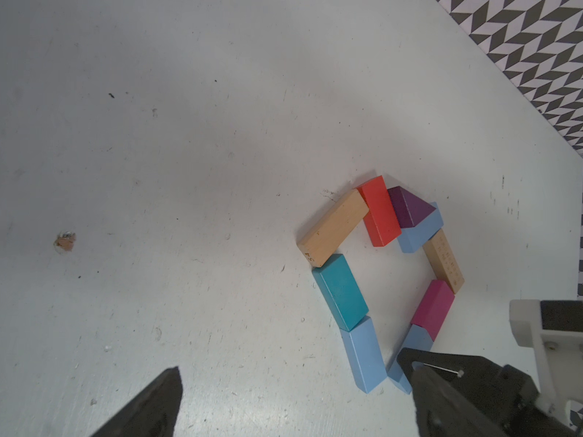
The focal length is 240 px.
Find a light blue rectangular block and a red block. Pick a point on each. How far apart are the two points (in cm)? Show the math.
Light blue rectangular block: at (414, 235), depth ≈ 26.3 cm
Red block: at (380, 220), depth ≈ 24.4 cm
Difference across the image ≈ 4.7 cm
Depth difference = 26.3 − 24.4 = 1.9 cm
Straight-line distance = √(difference across the image² + depth difference²) = √(4.7² + 1.9²) = 5.1 cm
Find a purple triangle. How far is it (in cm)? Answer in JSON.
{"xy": [412, 208], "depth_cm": 24.6}
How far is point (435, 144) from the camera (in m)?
0.322
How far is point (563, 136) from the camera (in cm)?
48.1
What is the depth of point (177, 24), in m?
0.185
